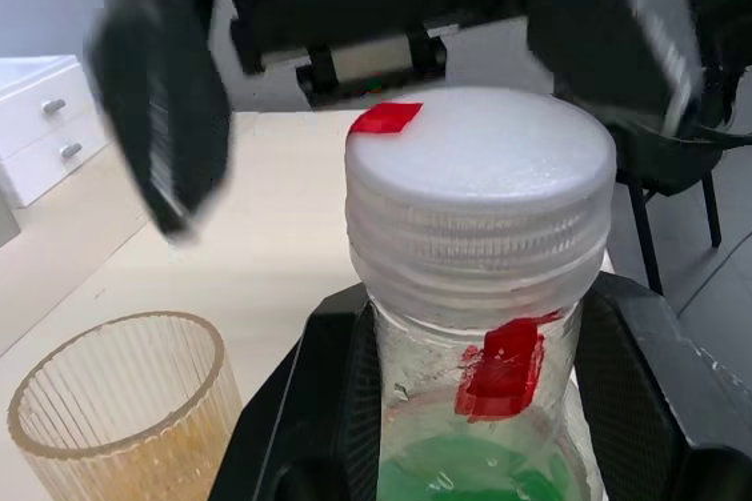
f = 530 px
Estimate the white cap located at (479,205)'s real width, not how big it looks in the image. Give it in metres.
It's about 0.033 metres across.
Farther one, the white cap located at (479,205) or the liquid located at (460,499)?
The liquid, I'd say.
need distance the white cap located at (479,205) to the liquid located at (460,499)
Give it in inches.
The distance is about 2.2 inches.
